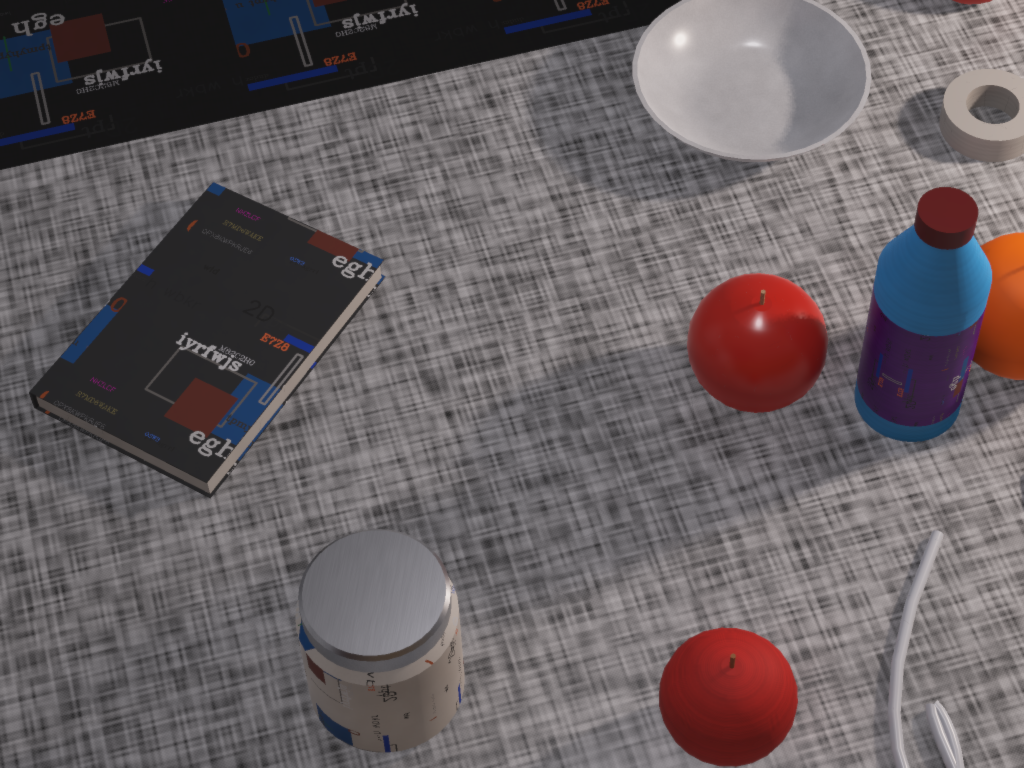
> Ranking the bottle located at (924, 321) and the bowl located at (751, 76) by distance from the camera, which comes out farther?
The bowl
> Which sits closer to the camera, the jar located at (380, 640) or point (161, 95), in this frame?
The jar located at (380, 640)
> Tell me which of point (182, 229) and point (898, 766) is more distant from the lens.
Point (182, 229)
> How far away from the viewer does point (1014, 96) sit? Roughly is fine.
~1.3 metres
